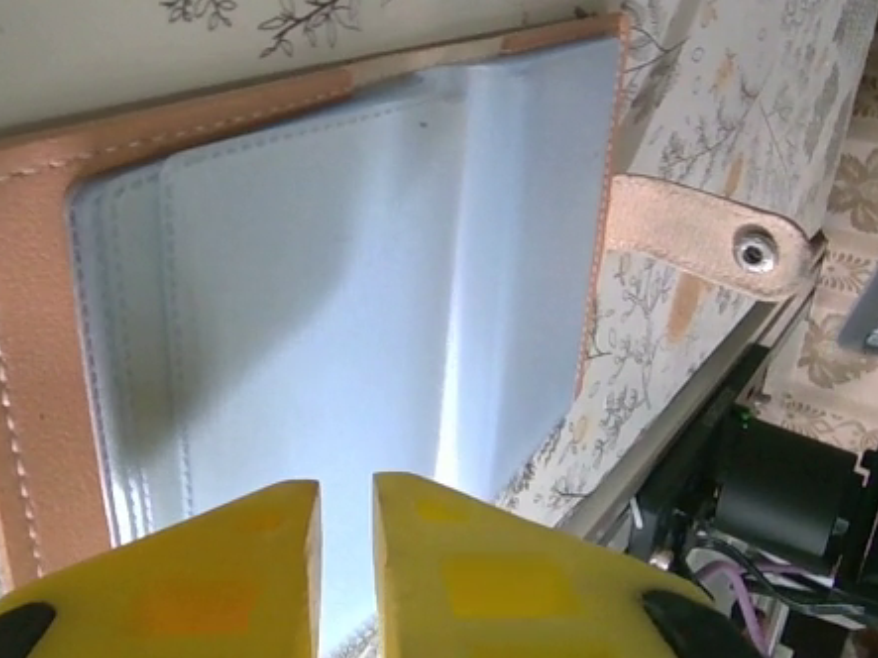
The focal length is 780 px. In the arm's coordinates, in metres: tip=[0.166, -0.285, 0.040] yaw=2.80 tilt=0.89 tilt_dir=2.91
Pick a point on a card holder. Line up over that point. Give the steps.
Card holder: pixel (320, 274)
Going straight down, the gripper lands at: (242, 455)
Gap right in the picture ≈ 0.017 m
Gap up in the picture ≈ 0.021 m
Picture right, in the arm's axes = (cos(yaw), sin(yaw)) = (cos(2.80), sin(2.80)) = (-0.942, 0.335)
Picture up, in the arm's axes = (-sin(yaw), cos(yaw)) = (-0.335, -0.942)
Move = gap right × picture right + gap up × picture up = 0.017 × (-0.942, 0.335) + 0.021 × (-0.335, -0.942) = (-0.023, -0.014) m
New position = tip + move = (0.166, -0.285) + (-0.023, -0.014) = (0.143, -0.299) m
Length of the move = √((-0.023)² + (-0.014)²) = 0.027 m
Lined up before the move (within 0.02 m)? 0.027 ≥ 0.02, so no
